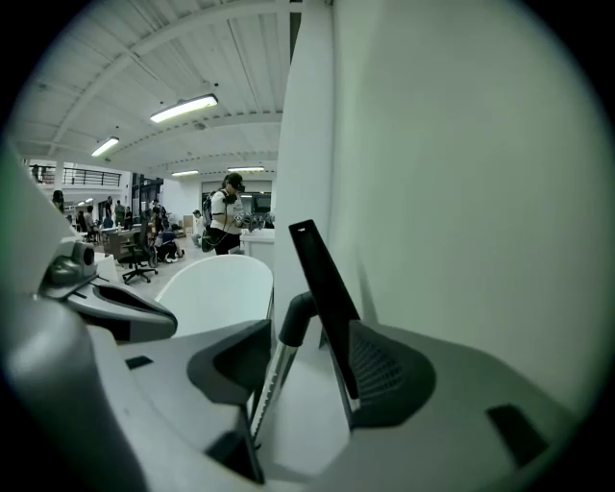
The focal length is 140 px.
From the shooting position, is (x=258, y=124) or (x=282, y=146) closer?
(x=282, y=146)

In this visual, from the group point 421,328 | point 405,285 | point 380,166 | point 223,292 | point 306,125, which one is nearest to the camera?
point 421,328

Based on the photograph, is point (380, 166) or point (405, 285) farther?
point (380, 166)

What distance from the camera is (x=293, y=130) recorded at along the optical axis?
1.382ft

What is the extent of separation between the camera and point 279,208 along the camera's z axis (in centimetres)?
47.2

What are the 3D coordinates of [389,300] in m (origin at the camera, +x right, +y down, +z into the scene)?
(0.090, 0.059, 0.142)

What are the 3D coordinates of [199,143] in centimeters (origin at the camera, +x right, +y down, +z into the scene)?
(-282.0, -267.8, 274.7)

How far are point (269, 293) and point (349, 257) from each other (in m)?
0.665

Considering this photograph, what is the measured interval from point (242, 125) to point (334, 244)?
3.082 m

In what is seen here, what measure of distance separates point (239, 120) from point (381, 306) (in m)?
3.296

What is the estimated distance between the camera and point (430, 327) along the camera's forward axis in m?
0.084

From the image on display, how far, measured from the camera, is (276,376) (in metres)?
0.180

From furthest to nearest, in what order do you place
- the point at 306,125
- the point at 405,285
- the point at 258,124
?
1. the point at 258,124
2. the point at 306,125
3. the point at 405,285

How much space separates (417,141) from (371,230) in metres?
0.123

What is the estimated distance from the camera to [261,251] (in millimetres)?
1550

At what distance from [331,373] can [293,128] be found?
3.108 ft

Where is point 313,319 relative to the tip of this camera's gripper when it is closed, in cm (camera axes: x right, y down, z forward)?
(3.0, 24.5, 44.9)

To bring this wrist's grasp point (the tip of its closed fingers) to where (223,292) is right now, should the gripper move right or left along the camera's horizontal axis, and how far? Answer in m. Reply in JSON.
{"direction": "left", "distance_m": 0.613}

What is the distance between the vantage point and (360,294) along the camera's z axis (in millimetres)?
217

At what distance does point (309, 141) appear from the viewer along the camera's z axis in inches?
17.02

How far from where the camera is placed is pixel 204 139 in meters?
2.621

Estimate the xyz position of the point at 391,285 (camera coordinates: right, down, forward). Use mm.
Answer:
(91, 43, 142)

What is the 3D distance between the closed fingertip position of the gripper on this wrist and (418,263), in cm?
10.9

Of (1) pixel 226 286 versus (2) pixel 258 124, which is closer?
(1) pixel 226 286

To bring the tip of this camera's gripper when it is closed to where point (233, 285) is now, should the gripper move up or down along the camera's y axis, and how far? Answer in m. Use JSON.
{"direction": "down", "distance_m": 0.238}

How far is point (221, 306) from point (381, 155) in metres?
1.172

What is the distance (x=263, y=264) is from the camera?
1.087 meters
